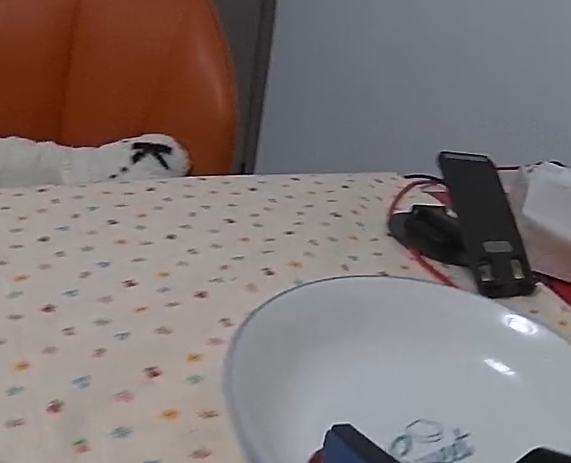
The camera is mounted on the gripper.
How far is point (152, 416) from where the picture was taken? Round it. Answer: Roughly 27 cm.
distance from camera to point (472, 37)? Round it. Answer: Roughly 117 cm.
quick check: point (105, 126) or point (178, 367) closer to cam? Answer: Point (178, 367).
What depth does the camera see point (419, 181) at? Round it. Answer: Roughly 66 cm.
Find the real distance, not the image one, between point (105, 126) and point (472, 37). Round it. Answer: Roughly 75 cm.
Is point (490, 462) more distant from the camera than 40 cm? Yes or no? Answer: No.
